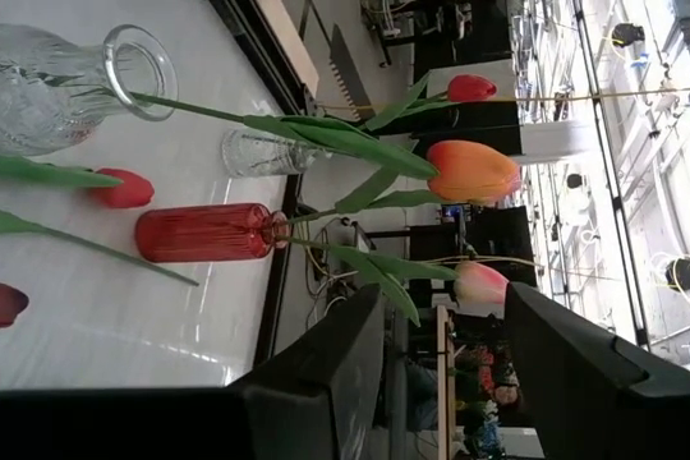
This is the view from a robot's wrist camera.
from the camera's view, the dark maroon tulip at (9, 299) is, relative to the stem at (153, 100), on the left.
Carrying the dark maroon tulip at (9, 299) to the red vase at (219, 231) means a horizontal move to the right in the frame.
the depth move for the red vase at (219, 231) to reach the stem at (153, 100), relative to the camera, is closer
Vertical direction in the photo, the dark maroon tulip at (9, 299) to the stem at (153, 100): up.
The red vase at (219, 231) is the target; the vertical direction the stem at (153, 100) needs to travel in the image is down.
